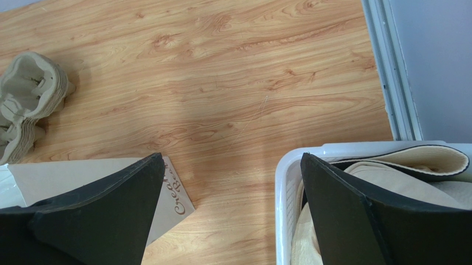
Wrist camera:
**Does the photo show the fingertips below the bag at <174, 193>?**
no

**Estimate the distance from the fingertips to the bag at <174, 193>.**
26.8 centimeters

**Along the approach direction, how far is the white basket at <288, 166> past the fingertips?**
7.9 centimeters

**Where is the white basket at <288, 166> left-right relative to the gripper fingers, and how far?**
7.2 centimeters to the right

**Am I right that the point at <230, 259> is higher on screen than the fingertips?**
no

